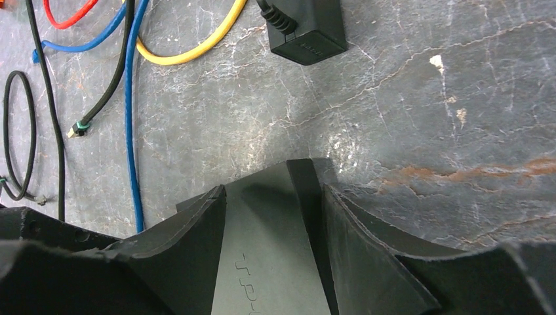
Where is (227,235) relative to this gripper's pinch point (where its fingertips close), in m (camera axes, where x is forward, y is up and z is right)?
(0.014, -0.027, -0.027)

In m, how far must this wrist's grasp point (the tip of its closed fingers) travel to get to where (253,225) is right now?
0.022

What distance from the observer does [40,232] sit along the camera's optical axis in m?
0.147

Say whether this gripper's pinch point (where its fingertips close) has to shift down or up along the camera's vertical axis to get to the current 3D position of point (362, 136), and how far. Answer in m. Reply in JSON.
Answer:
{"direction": "up", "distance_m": 0.028}

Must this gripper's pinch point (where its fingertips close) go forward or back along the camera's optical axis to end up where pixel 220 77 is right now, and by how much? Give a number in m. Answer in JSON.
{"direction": "forward", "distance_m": 0.049}

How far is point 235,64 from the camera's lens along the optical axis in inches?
7.45

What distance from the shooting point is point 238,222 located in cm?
15.8

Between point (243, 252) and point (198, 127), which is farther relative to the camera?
point (198, 127)

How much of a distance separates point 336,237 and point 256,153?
85mm

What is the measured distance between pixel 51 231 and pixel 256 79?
0.476 ft

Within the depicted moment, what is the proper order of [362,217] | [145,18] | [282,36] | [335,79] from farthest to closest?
[145,18] > [335,79] > [282,36] > [362,217]

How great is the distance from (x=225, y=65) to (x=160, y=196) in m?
0.132

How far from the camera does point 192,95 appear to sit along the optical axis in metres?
0.218

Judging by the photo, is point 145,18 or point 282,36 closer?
point 282,36

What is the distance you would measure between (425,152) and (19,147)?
2.284 feet

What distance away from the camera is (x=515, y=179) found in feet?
0.348

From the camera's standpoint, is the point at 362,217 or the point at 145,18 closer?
the point at 362,217

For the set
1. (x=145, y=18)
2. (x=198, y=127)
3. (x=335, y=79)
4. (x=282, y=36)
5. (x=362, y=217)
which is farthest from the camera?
(x=145, y=18)

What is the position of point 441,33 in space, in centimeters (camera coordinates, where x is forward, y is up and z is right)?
(11.8, 5.3, 6.9)

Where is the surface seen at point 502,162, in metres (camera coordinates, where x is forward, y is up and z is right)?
(0.108, -0.001, 0.087)

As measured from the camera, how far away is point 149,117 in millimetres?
257

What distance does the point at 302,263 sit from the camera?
13.5cm

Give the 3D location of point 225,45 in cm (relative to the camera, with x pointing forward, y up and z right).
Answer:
(19.4, 7.8, -3.5)

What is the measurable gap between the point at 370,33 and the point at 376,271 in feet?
0.368

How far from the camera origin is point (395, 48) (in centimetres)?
12.9

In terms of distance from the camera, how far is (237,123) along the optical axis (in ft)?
0.626

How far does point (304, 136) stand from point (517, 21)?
100 mm
